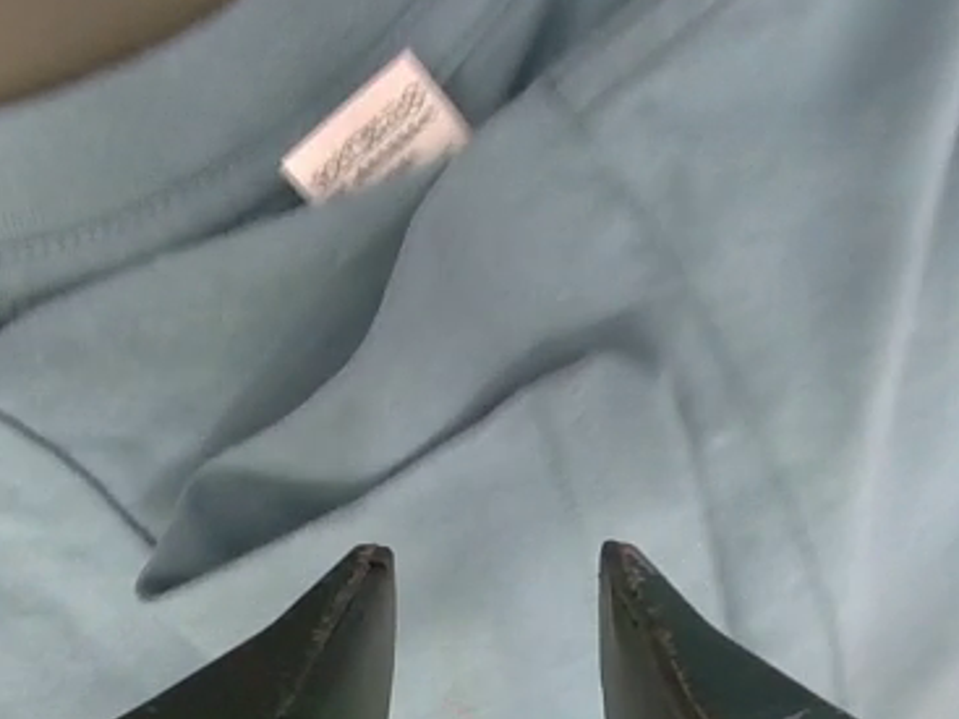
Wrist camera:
Quick one: is the collar at (x=30, y=241) leftward of the tool tip? (yes/no) Yes.
depth of the collar at (x=30, y=241) About 14.7 cm.
